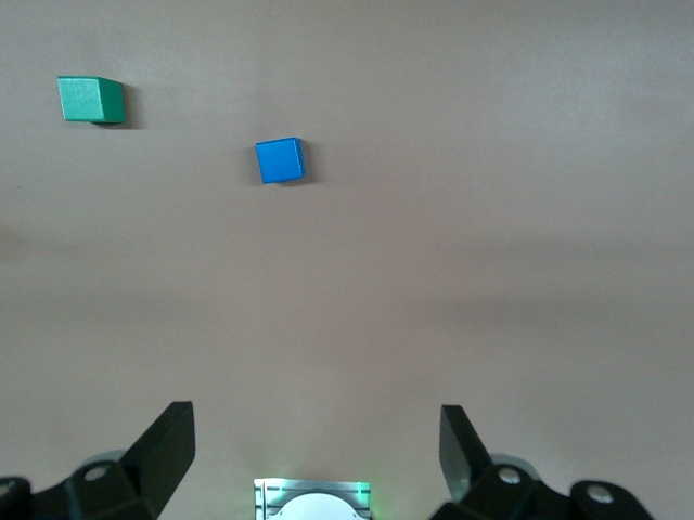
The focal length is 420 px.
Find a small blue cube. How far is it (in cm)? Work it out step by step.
Location: (282, 161)
Endpoints: (259, 164), (304, 157)
Apparent span = √((304 − 259)² + (164 − 157)²) = 46 px
True span ≈ 5.6 cm
Distance = focal length × true span ÷ apparent span = 420 × 5.6 ÷ 46 = 51.1 cm
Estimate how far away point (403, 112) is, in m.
0.541
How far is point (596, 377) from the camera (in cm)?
64.5
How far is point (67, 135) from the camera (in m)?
0.546
